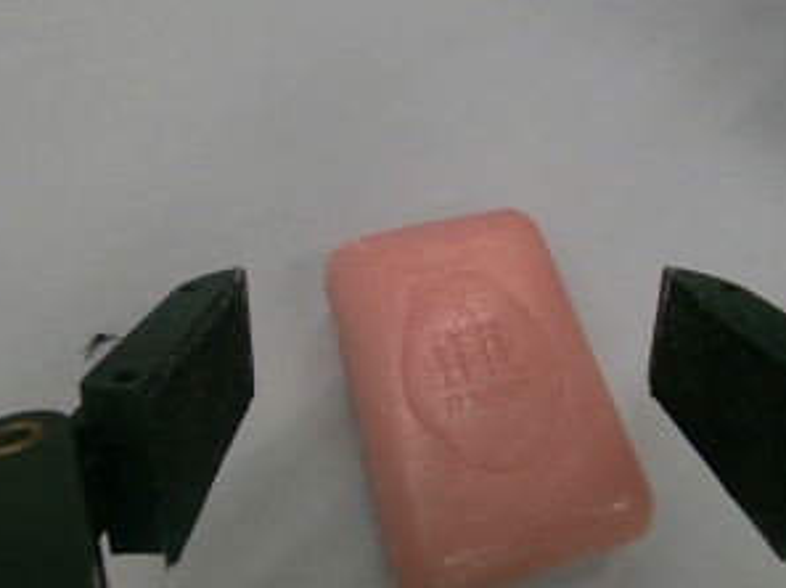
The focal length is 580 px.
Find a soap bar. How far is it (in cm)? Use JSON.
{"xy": [509, 486], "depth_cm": 10.7}
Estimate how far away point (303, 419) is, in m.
0.139
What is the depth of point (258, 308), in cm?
15.3
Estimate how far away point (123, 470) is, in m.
0.067
